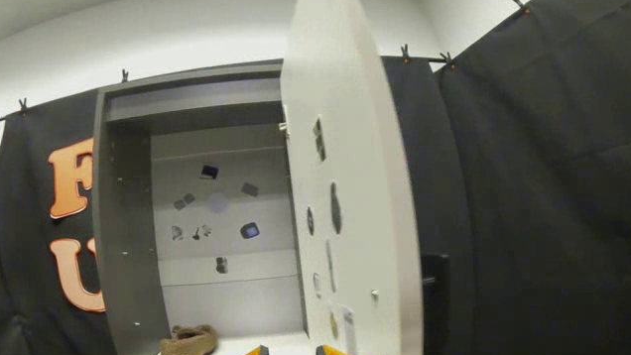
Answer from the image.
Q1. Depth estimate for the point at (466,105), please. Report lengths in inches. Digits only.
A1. 44.8

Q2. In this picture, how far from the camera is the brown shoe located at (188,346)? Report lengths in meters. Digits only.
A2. 0.467

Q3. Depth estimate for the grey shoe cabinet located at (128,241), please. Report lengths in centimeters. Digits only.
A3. 55.0

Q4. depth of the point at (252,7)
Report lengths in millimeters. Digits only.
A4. 1323

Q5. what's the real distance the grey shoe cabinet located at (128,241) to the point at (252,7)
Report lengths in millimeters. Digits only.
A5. 1324

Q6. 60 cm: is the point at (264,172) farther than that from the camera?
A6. Yes.

